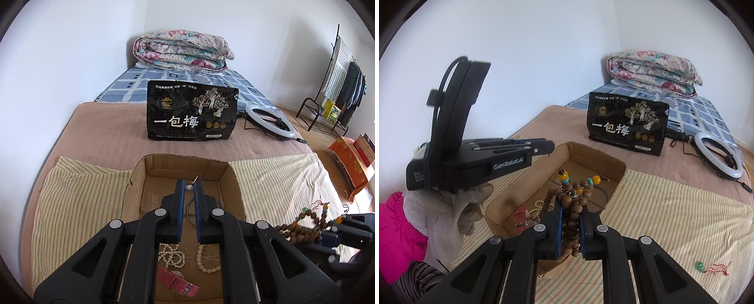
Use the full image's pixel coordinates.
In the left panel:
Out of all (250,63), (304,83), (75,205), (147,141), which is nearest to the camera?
(75,205)

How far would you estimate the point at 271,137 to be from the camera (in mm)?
478

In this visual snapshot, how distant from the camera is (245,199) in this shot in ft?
0.91

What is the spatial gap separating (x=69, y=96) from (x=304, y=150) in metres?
0.91

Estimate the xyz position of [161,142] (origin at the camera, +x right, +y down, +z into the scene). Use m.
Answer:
(-0.068, -0.012, 0.366)

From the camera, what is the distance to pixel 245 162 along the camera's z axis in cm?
35.4

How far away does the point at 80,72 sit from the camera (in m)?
0.36

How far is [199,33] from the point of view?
80.0 cm

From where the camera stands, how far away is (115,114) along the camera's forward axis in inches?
16.50

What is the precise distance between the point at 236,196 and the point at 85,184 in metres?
0.29

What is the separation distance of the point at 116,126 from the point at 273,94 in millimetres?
1969

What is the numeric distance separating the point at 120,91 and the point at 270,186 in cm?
69.9

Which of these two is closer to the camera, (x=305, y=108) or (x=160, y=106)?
(x=160, y=106)

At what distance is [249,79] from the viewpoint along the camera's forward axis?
148.7 centimetres

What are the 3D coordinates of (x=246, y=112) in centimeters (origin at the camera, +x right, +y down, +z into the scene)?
(23.7, -14.3, 53.6)

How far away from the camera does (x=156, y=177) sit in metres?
0.28

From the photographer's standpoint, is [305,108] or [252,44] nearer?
[252,44]
